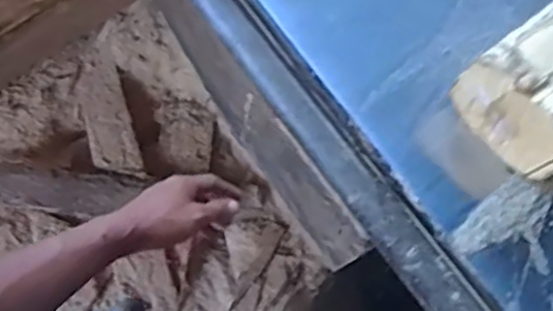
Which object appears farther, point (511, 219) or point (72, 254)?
point (511, 219)

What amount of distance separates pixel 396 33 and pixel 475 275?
0.28m

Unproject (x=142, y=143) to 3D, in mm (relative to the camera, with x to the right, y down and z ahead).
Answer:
(-285, -27, 1437)

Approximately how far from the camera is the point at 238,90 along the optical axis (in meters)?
1.29

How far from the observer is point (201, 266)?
1.46 m

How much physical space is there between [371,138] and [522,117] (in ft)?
0.51

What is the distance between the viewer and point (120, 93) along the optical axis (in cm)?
146.6

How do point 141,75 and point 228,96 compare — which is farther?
point 141,75

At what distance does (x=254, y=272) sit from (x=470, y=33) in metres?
0.81

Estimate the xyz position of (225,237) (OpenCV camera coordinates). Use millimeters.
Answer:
(-110, 175, 1454)

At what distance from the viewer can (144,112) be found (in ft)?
4.87

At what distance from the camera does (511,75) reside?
0.64 m

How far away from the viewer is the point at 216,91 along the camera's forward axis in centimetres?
138.2

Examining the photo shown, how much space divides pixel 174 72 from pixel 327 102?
31.09 inches

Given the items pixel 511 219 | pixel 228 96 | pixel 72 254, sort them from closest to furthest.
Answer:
pixel 72 254, pixel 511 219, pixel 228 96

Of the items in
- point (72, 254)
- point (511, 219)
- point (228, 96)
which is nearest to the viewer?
point (72, 254)

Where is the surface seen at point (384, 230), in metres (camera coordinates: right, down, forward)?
(0.113, 0.080, 0.733)

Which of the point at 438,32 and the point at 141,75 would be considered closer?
the point at 438,32

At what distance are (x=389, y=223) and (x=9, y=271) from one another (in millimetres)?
393

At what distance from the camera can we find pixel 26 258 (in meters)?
0.54

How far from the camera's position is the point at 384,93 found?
30.08 inches

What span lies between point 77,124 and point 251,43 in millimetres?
803

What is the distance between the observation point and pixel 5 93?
4.548ft
